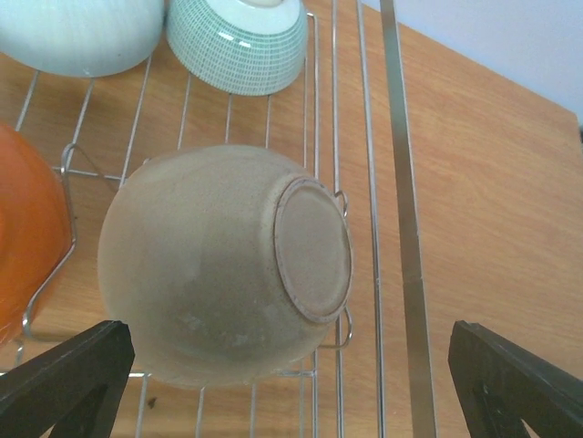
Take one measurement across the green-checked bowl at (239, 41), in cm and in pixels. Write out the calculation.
Real size ≈ 10.2 cm
Edge pixels: (170, 48), (306, 48)
Size in the image = 306 − 170 = 136 px
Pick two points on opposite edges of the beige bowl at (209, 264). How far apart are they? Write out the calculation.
Real size ≈ 10.2 cm
Edge pixels: (109, 313), (353, 254)
Size in the image = √((353 − 109)² + (313 − 254)²) = 251 px
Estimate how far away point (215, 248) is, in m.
0.123
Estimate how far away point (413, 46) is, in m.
0.405
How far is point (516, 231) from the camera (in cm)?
37.0
